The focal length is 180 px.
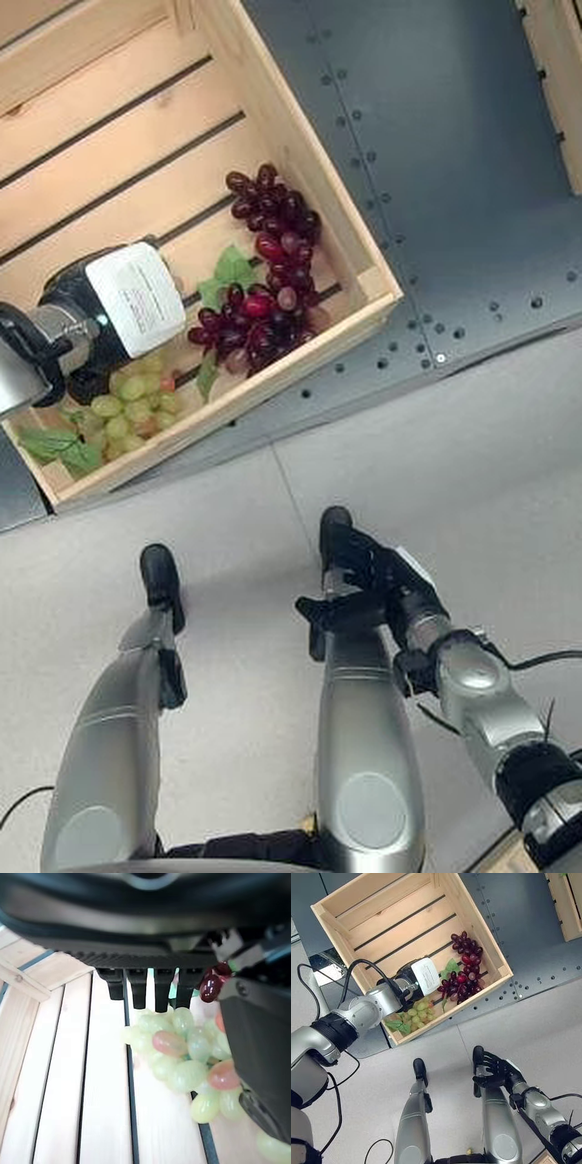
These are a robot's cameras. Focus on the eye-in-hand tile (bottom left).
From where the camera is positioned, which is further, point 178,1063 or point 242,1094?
point 178,1063

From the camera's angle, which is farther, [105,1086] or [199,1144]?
[105,1086]

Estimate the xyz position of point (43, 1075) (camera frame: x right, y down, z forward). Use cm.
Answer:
(-14.2, 8.0, 25.6)

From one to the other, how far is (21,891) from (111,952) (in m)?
0.03

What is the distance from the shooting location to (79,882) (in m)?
0.04

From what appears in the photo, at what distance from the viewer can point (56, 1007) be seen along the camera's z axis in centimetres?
32.5

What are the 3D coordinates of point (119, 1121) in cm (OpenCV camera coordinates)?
(-2.6, 10.4, 18.1)

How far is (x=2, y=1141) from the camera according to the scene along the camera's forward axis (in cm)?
23.0

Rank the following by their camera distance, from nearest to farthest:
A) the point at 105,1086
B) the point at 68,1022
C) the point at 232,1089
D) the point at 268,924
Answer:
the point at 268,924, the point at 232,1089, the point at 105,1086, the point at 68,1022

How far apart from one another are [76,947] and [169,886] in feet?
0.12

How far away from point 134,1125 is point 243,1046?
0.489 feet

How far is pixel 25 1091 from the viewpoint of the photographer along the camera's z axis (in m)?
0.26

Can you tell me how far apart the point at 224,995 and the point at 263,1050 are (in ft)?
0.07

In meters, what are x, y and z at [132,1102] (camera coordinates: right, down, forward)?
(-0.013, 0.086, 0.185)

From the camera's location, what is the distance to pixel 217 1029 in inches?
5.83

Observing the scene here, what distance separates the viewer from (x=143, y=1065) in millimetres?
198

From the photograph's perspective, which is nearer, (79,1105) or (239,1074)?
(239,1074)

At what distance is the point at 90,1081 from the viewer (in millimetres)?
218

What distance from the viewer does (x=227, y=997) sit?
65 mm

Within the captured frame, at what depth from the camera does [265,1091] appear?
69mm

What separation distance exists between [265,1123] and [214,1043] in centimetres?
7.4

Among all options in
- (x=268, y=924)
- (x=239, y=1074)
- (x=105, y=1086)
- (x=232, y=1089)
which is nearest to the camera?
(x=268, y=924)

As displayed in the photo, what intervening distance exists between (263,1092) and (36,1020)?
35.8 centimetres
